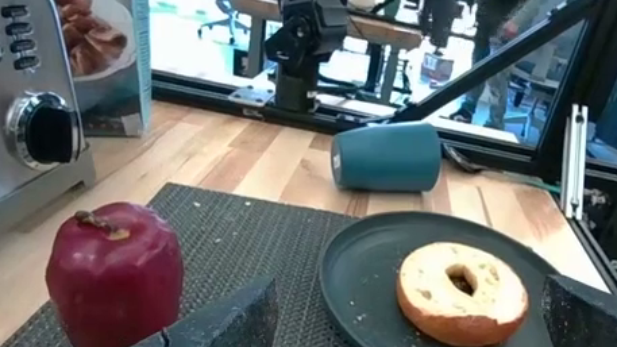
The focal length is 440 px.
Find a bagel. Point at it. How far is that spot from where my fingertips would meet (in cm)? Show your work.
Where the fingertips would meet: pixel (412, 296), depth ≈ 11.0 cm
Bagel: pixel (450, 288), depth ≈ 30.6 cm
Ahead = object depth - fingertip depth = 30.6 - 11.0 = 19.6 cm
Right of the fingertips ≈ 4.5 cm
Down from the fingertips ≈ 2.8 cm
Distance = sqrt(ahead^2 + right^2 + down^2) = sqrt(19.6^2 + 4.5^2 + 2.8^2) = 20.3 cm
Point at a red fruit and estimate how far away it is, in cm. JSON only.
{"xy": [116, 268], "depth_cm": 20.3}
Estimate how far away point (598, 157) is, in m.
3.40
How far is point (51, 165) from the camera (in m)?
0.33
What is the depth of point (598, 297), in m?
0.09
